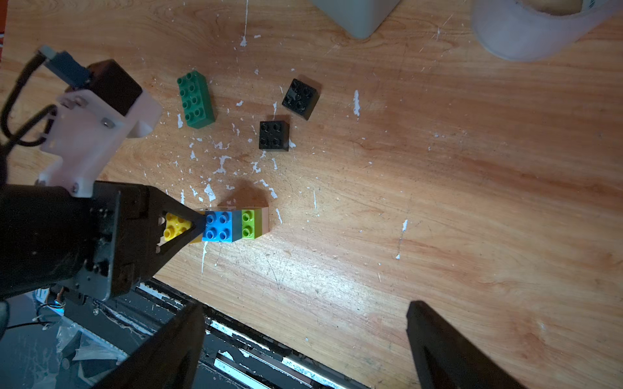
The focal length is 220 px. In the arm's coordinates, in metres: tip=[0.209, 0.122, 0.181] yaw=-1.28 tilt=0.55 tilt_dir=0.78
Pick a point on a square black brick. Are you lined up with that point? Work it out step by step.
Square black brick: at (273, 130)
Spot straight below the gripper: (346, 238)
Error right in the picture ≈ -0.084 m
Error up in the picture ≈ 0.118 m
Picture right, in the arm's axes = (cos(yaw), sin(yaw)) = (cos(-1.28), sin(-1.28)) = (0.287, -0.958)
Picture up, in the arm's axes = (-sin(yaw), cos(yaw)) = (0.958, 0.287)
Move = error right × picture right + error up × picture up = -0.084 × (0.287, -0.958) + 0.118 × (0.958, 0.287) = (0.089, 0.114) m
Goal = tip + move = (0.209, 0.122) + (0.089, 0.114) = (0.298, 0.236) m
Length of the move = √(0.089² + 0.114²) = 0.145 m
Lined up (within 0.02 m)? 0.145 ≥ 0.02, so no
